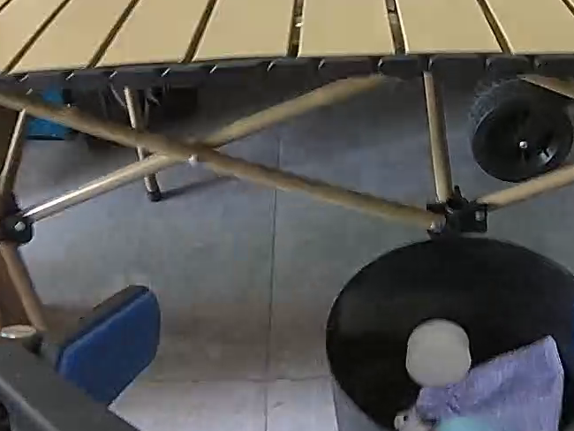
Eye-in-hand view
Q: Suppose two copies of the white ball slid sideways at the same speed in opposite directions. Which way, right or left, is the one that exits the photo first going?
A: Right
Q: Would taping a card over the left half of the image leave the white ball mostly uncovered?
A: Yes
